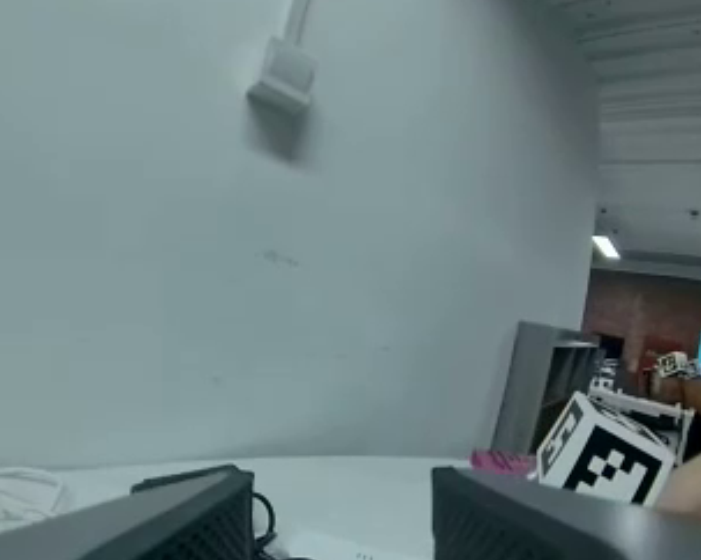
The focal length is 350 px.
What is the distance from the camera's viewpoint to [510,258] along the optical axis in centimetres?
102.8

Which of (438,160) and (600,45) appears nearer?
(438,160)

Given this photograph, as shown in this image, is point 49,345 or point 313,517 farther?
point 313,517

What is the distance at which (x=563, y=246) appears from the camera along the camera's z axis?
4.523 feet

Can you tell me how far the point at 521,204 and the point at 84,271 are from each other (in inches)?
44.61

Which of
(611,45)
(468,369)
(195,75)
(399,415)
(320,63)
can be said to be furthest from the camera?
(611,45)

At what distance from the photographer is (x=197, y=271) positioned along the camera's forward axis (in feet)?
1.437

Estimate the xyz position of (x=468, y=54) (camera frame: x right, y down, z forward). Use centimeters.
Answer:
(30.6, -58.3, 80.6)

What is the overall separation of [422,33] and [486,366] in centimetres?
89.6

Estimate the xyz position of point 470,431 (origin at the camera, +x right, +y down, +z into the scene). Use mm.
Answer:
(372, 459, 985)

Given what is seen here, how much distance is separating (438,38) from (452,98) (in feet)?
0.475

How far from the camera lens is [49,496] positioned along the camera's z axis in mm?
264

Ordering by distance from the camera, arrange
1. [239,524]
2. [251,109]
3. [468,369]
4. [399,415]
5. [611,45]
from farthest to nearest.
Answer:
[611,45] > [468,369] > [399,415] > [251,109] > [239,524]

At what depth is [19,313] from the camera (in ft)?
0.969

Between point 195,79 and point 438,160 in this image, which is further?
point 438,160

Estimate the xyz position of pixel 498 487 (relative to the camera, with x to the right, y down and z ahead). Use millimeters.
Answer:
(35, 48, 71)

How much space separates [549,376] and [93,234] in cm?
123.2

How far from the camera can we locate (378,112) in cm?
62.3

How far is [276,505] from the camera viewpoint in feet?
1.273

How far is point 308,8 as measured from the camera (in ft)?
1.653

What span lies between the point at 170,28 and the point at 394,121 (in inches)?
16.60

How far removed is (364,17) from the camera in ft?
1.905

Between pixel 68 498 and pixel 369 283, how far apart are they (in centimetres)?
55.8
